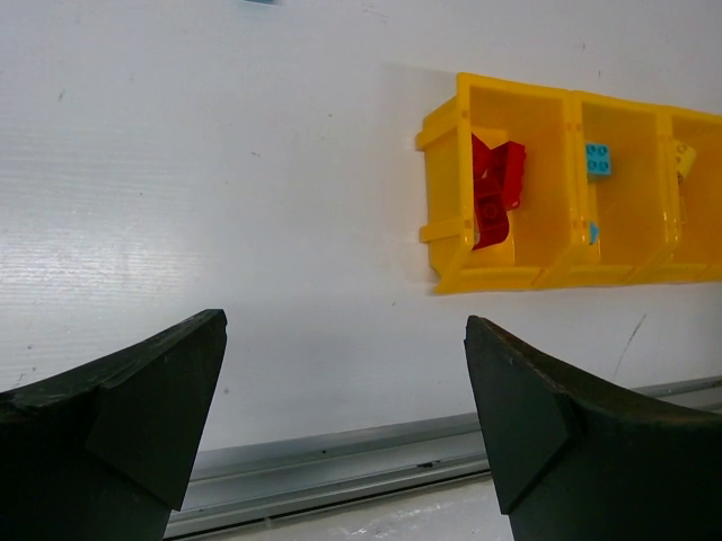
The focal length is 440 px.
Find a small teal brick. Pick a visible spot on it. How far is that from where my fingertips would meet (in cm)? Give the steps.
Where the fingertips would meet: at (342, 324), depth ≈ 14.9 cm
Small teal brick: at (598, 152), depth ≈ 45.1 cm
Forward = object depth − fingertip depth = 45.1 − 14.9 = 30.2 cm
Right of the fingertips ≈ 25.0 cm
Down from the fingertips ≈ -14.2 cm
Total distance = √(forward² + right² + down²) = √(30.2² + 25.0² + (-14.2)²) = 41.7 cm
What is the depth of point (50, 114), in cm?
31.7
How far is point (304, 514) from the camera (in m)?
0.375
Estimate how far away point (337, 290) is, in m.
0.389
